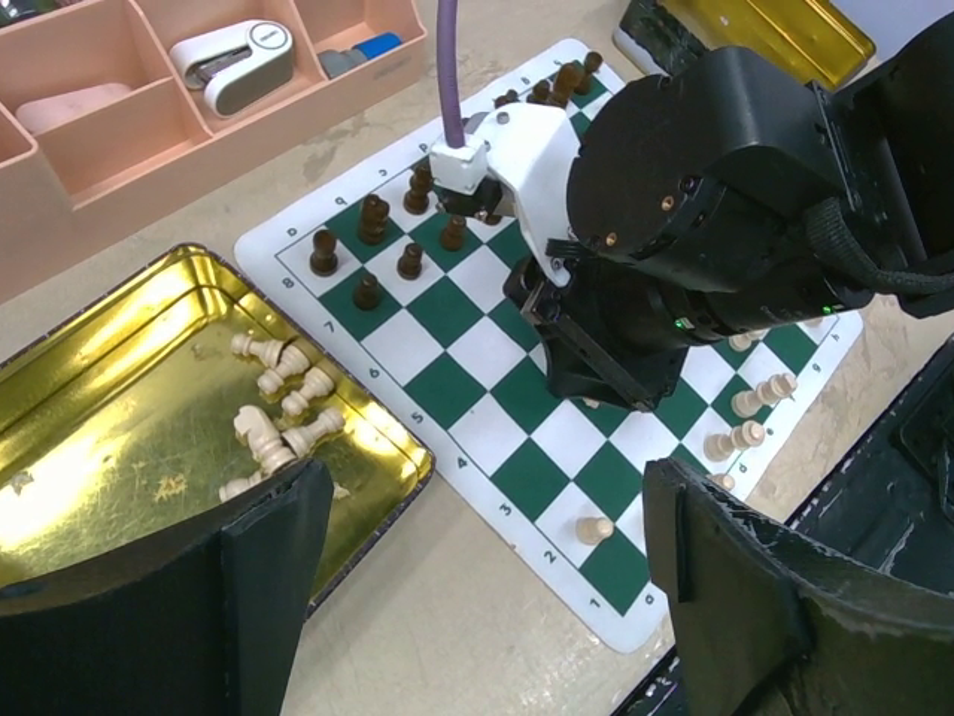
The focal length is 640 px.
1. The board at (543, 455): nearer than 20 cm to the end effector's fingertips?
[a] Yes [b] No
b
